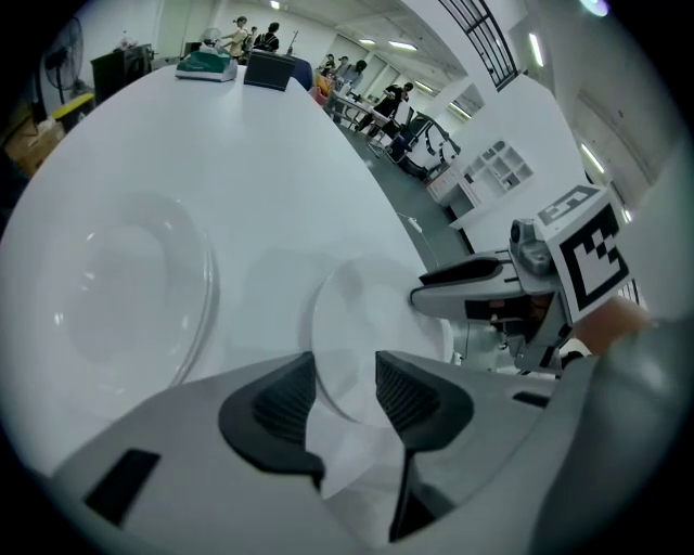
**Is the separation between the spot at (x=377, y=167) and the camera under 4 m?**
yes

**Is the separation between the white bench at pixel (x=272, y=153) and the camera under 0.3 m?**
yes

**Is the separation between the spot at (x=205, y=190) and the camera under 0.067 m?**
no

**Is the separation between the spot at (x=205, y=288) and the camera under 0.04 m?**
no

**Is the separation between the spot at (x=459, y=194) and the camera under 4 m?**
yes

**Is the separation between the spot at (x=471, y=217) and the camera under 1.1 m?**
no

